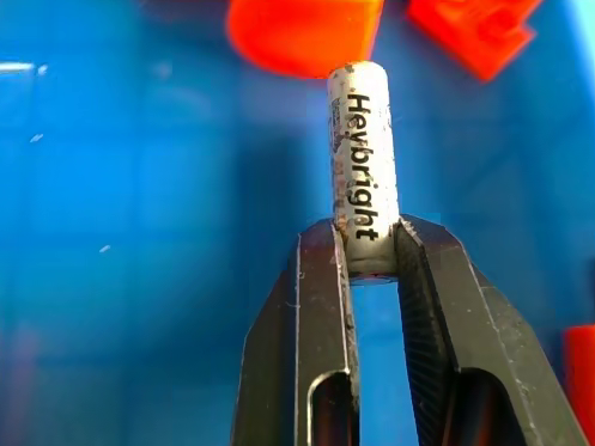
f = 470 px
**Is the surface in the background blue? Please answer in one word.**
Yes

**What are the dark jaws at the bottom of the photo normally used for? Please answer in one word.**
Gripping

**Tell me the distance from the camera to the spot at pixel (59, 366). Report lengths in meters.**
0.102

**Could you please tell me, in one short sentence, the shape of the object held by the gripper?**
It is a slim cylinder.

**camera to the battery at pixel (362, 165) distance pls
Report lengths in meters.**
0.095

